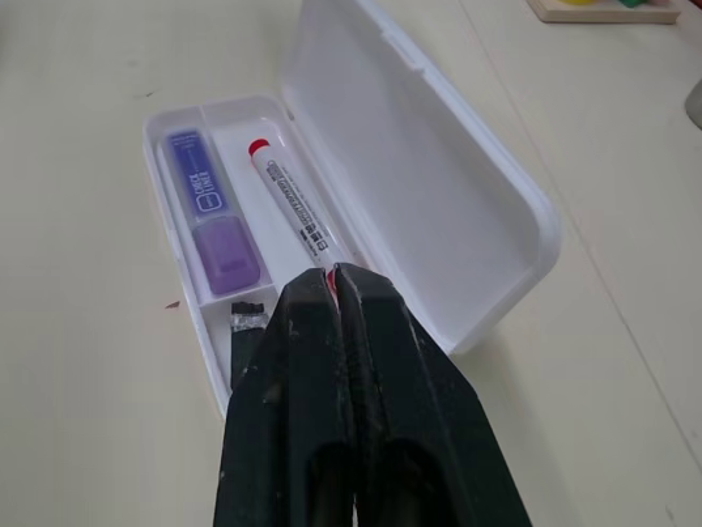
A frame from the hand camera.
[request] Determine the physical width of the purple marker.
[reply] 25 millimetres
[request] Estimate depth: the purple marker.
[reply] 274 millimetres
